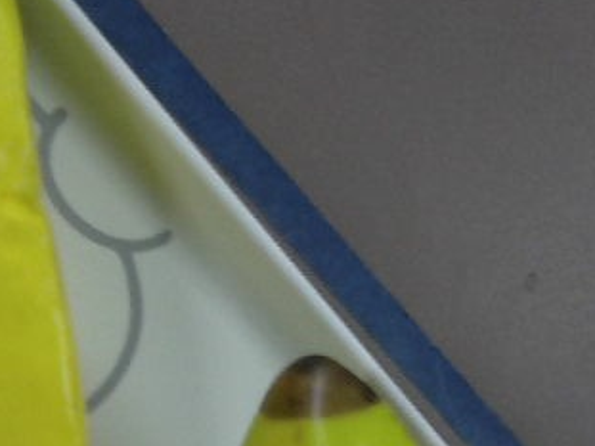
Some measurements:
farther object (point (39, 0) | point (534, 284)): point (534, 284)
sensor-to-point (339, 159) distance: 19 cm
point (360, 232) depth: 19 cm
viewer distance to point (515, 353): 20 cm
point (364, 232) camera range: 19 cm
